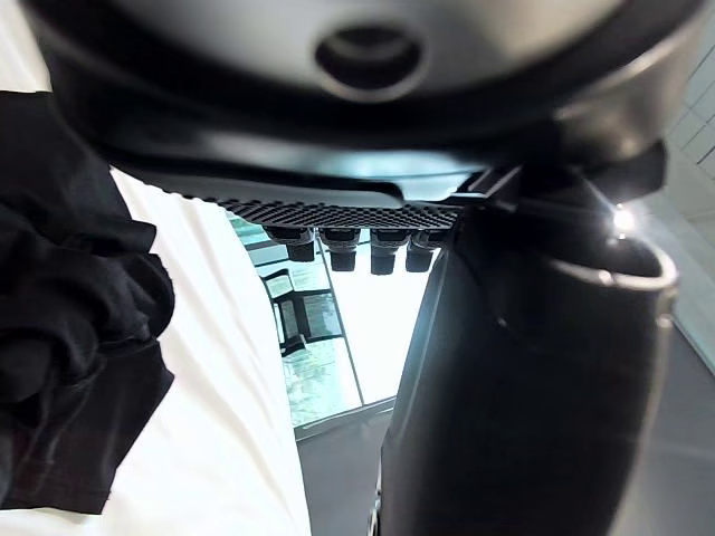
### Using depth, how far is the black cloth at column 67, row 336 from the point at column 116, row 412 (metres)? Answer in JSON.
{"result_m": 0.115}

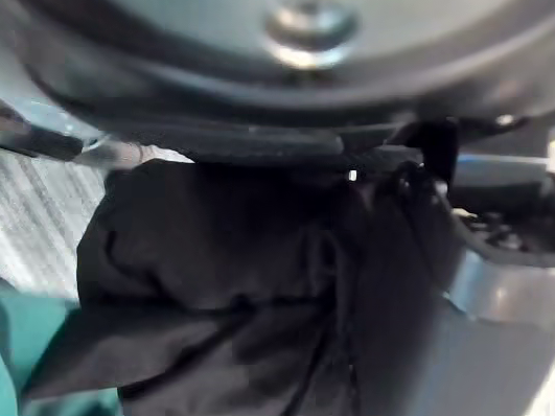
### Using depth, how far is the point at column 505, row 25 from the point at column 53, row 212 (metres)? Answer in JSON.
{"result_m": 0.813}

